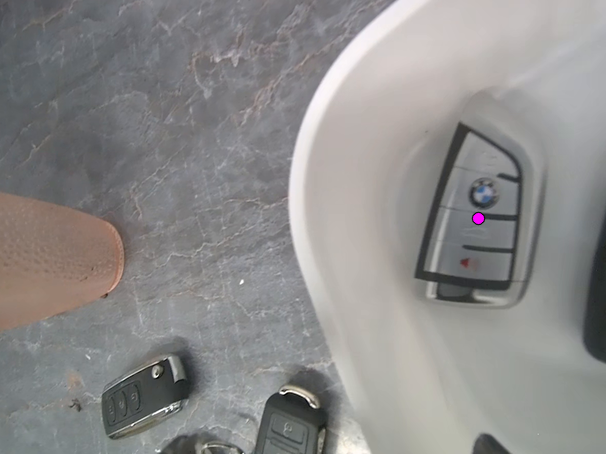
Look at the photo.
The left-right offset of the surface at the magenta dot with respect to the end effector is 5 centimeters right.
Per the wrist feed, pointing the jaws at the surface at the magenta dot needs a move up.
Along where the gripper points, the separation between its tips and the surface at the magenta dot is 6 centimeters.
